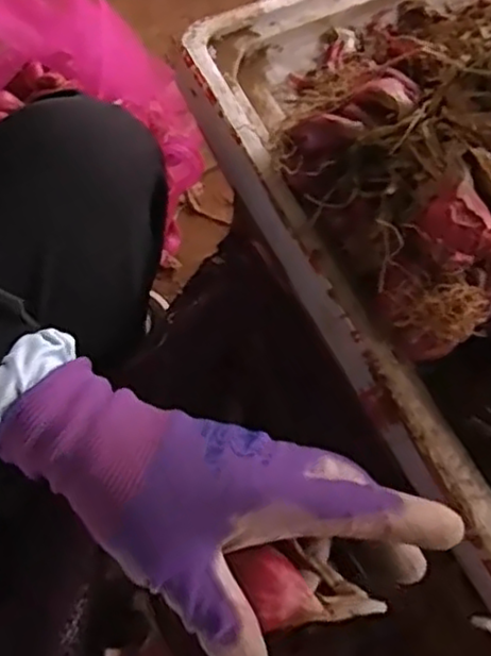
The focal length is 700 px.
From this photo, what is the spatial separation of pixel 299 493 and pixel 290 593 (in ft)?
0.15

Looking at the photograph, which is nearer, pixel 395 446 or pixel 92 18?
pixel 395 446

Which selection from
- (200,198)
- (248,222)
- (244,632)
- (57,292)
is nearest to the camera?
(244,632)

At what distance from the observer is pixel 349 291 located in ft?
1.45

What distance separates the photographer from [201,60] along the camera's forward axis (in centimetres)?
45.5

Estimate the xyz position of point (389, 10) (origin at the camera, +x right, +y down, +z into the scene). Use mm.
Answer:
(113, -248, 530)

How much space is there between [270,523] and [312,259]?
0.589 ft

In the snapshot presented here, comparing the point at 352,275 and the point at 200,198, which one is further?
the point at 200,198

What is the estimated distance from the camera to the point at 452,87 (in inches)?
15.65

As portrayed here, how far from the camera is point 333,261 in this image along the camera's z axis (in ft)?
1.45

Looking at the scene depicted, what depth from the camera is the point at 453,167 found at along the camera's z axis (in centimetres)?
39.9

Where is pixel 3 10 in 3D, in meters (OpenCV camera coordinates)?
(-0.234, -0.307, 0.618)

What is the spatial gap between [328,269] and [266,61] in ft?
0.57

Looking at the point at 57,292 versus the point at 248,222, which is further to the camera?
the point at 248,222

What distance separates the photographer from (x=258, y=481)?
0.30m

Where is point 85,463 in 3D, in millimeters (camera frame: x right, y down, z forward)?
(-66, 54, 296)

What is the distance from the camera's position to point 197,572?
0.30m

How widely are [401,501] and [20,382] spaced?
16.4cm

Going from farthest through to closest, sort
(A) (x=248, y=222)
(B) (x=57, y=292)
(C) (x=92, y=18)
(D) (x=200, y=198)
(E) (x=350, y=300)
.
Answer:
(D) (x=200, y=198) → (C) (x=92, y=18) → (A) (x=248, y=222) → (E) (x=350, y=300) → (B) (x=57, y=292)

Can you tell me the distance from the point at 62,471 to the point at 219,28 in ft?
1.05

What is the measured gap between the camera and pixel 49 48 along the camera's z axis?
0.69 m

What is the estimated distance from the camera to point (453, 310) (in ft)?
1.23

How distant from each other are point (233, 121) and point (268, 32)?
9.3 centimetres
